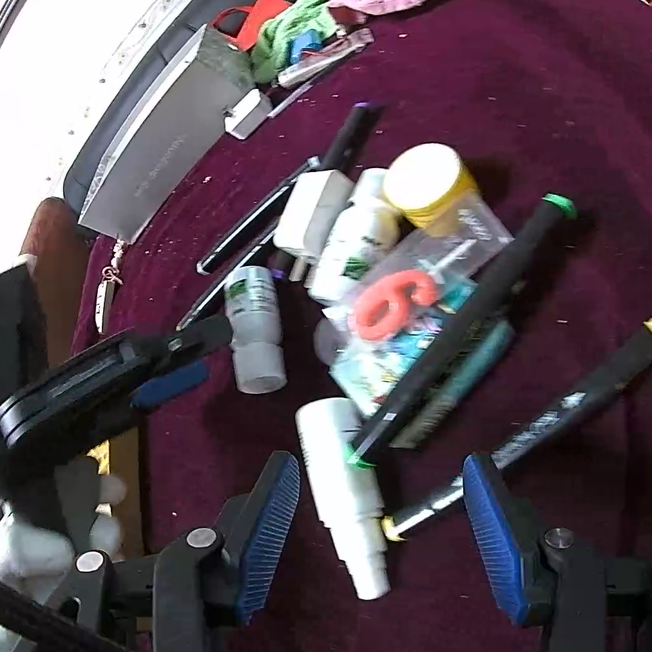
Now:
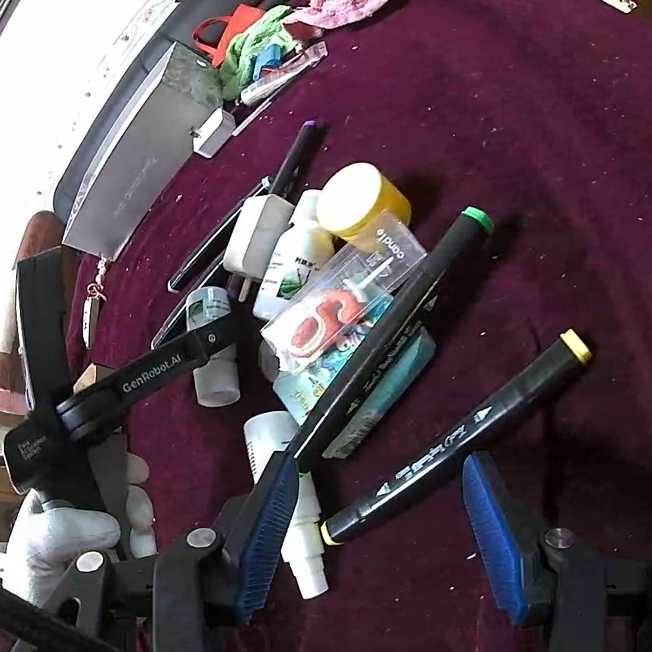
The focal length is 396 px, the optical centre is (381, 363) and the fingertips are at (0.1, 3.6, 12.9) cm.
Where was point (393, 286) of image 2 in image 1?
[475, 269]
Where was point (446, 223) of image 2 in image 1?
[521, 210]
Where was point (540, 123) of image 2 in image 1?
[610, 118]
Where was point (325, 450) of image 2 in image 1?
[393, 440]
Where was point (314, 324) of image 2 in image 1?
[385, 305]
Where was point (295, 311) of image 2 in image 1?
[362, 291]
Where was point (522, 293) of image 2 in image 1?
[600, 284]
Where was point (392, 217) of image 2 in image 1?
[475, 197]
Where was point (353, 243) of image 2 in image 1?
[424, 225]
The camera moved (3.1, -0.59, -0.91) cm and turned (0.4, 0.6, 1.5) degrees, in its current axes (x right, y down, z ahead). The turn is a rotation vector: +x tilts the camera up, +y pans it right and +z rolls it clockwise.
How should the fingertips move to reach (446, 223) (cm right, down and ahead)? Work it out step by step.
Match in image 1: (521, 210)
Lens distortion: too large to triangulate
Depth ~ 18.2 cm
Right of the camera ~ 3.2 cm
Down from the camera ~ -6.8 cm
From the fingertips = (right, down, depth) - fingertips = (3.2, -6.8, 18.2) - (0.1, 3.6, 12.9) = (3.1, -10.4, 5.3) cm
If I closed now, would that point be between the fingertips? no
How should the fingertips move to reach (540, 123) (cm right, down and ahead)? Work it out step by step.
Match in image 1: (610, 118)
Lens distortion: too large to triangulate
Depth ~ 15.4 cm
Right of the camera ~ 7.7 cm
Down from the camera ~ -11.6 cm
From the fingertips = (right, down, depth) - fingertips = (7.7, -11.6, 15.4) - (0.1, 3.6, 12.9) = (7.6, -15.2, 2.5) cm
If I closed now, would that point be between the fingertips? no
